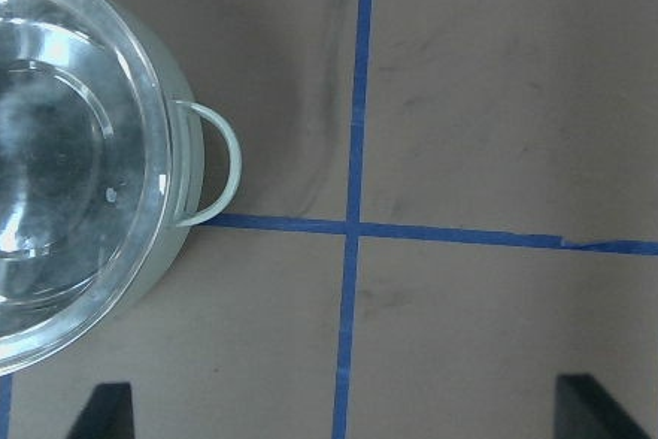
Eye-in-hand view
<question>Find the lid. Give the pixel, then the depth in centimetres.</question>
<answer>30,244, 39.3cm</answer>
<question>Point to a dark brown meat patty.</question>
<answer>No dark brown meat patty in view, so I can't say.</answer>
